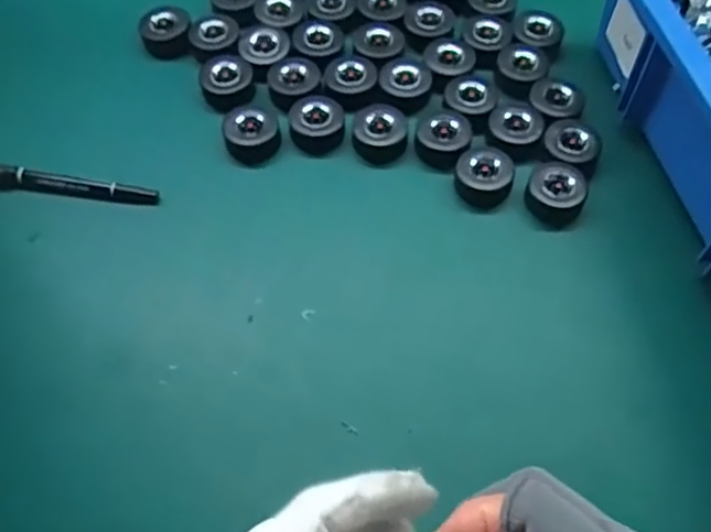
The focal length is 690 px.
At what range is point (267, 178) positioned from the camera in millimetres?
469

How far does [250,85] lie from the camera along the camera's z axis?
48.8 centimetres

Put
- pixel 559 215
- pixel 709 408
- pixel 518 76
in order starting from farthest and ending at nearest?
pixel 518 76, pixel 559 215, pixel 709 408

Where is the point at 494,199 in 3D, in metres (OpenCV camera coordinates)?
(0.090, -0.043, 0.445)

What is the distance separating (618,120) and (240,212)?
0.266 meters

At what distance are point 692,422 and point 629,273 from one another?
0.095 metres

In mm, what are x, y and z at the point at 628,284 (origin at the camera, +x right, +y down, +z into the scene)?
(169, 12, 421)

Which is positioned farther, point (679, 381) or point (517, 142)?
point (517, 142)

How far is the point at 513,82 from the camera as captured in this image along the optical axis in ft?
1.582

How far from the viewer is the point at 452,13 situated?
0.518 metres

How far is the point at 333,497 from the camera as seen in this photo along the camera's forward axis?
266 mm

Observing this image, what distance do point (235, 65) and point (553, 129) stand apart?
0.224 m

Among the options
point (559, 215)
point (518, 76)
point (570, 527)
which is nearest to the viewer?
point (570, 527)

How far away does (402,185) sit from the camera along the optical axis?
0.459 meters

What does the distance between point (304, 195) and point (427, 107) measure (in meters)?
0.105

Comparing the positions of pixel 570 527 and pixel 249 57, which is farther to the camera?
pixel 249 57

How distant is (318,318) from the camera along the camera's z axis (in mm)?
410

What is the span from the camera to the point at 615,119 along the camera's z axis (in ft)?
1.556

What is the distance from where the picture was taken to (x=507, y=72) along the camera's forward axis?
1.592ft

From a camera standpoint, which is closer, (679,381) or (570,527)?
(570,527)

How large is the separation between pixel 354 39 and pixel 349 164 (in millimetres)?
101

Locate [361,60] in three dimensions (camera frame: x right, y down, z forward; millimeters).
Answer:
(4, -146, 490)

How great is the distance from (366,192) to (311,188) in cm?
3.7
